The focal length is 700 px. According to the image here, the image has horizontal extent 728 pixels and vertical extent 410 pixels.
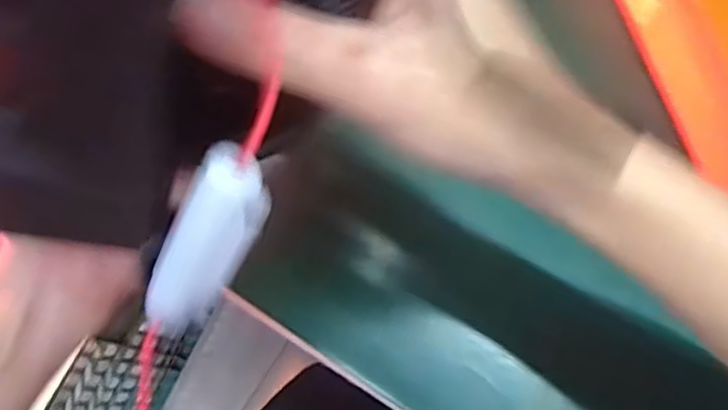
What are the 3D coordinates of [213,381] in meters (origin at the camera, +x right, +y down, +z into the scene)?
(-0.235, 0.276, 1.094)

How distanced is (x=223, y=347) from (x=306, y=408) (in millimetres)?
579

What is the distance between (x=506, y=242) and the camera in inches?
14.34

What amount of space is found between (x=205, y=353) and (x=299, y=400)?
57.2cm

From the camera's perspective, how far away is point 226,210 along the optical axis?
0.492 feet

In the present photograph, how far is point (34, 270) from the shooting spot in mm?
262

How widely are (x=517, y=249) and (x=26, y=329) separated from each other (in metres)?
0.231

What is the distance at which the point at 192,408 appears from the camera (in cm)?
108.2

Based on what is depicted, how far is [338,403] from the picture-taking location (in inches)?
21.77

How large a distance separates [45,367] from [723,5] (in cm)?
32.5

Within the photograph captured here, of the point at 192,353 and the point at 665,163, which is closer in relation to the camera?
the point at 665,163

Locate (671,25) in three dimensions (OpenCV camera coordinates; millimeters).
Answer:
(147, -86, 334)

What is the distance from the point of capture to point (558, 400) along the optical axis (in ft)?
1.096

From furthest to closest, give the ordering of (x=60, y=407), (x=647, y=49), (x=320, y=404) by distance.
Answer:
(x=60, y=407), (x=320, y=404), (x=647, y=49)

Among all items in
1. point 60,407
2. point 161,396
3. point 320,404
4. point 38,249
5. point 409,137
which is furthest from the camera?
point 161,396

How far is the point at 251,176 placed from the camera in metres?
0.147

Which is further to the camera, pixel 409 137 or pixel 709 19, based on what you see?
pixel 709 19

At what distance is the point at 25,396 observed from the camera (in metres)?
0.287

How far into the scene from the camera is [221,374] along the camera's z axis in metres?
1.098

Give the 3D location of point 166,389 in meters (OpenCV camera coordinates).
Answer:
(-0.298, 0.278, 1.059)

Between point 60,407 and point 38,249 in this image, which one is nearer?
point 38,249

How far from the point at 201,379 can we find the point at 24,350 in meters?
0.850

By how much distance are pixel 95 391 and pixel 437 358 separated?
591 millimetres
